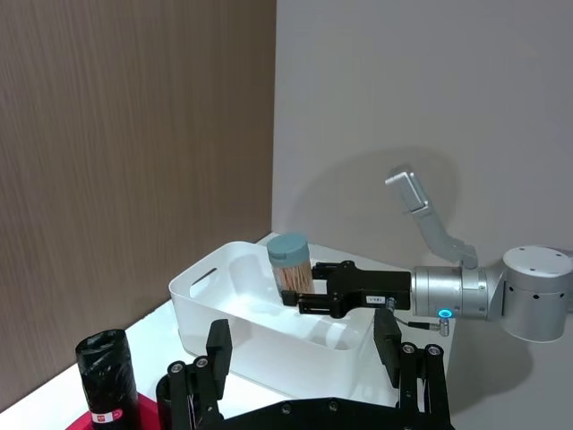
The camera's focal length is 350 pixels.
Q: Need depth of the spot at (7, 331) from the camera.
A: 17.3 inches
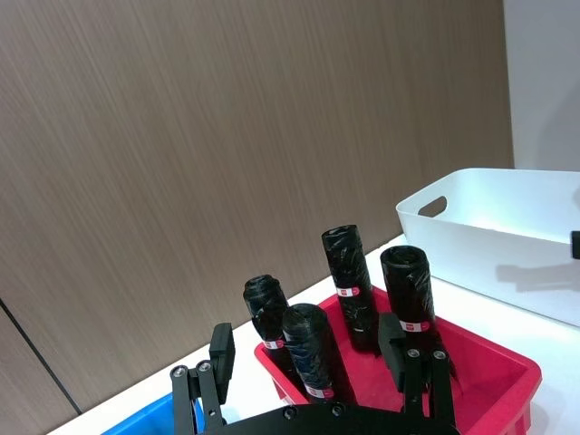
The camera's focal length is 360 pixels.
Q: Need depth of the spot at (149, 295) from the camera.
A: 20.9 inches
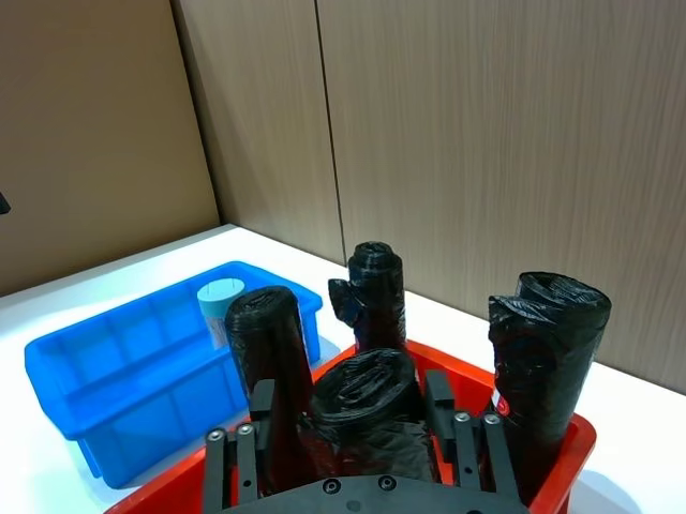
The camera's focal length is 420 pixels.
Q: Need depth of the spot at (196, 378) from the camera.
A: 13.7 inches
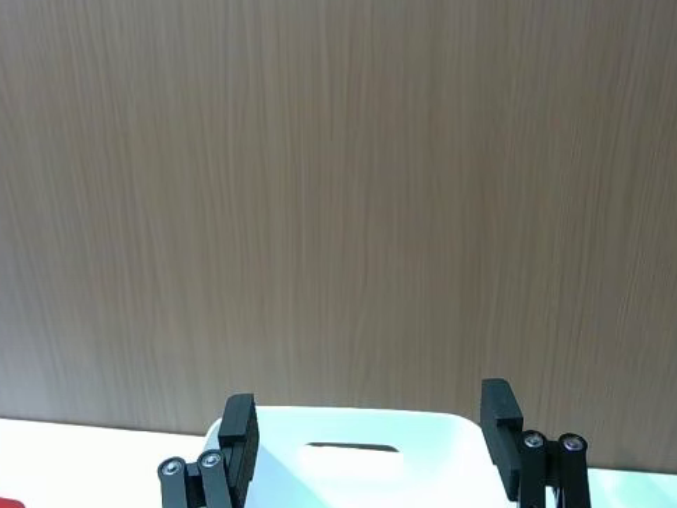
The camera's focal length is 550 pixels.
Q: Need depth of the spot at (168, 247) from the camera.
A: 19.0 inches
